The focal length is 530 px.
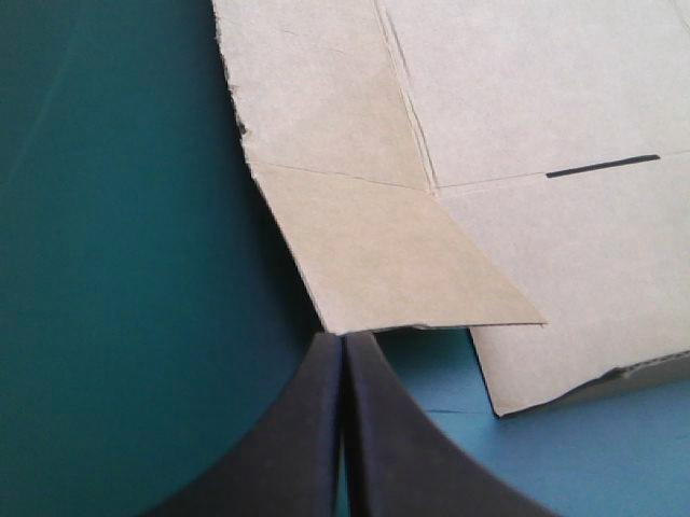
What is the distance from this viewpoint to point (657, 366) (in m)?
0.222

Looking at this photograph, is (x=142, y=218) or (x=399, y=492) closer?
(x=399, y=492)

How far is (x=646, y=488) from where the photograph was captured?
0.203m

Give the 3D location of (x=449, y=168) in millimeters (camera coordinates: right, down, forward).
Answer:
(53, -31, 263)

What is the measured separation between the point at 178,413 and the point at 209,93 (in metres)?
0.163

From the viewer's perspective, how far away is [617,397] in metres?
0.217

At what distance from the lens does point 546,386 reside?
0.219 m

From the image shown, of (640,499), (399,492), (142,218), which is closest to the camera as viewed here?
(399,492)

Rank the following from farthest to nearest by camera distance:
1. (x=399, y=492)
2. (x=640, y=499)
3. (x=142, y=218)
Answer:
(x=142, y=218), (x=640, y=499), (x=399, y=492)

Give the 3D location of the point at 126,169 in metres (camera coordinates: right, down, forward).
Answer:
(-0.106, -0.031, 0.266)

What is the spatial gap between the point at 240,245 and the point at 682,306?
197mm

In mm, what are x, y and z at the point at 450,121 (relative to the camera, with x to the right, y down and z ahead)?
(56, -57, 276)

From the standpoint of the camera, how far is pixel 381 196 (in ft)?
0.812

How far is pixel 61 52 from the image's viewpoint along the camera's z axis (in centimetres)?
29.8

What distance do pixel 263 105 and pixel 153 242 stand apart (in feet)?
0.291

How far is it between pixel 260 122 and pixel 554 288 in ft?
0.526

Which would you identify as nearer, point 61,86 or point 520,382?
point 520,382

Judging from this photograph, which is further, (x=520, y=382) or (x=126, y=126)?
(x=126, y=126)

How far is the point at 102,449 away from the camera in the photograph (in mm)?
211

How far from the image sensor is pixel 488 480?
66 millimetres

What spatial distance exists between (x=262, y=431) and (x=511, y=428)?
0.163 meters

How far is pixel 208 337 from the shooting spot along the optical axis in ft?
0.753

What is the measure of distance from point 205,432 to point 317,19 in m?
0.223
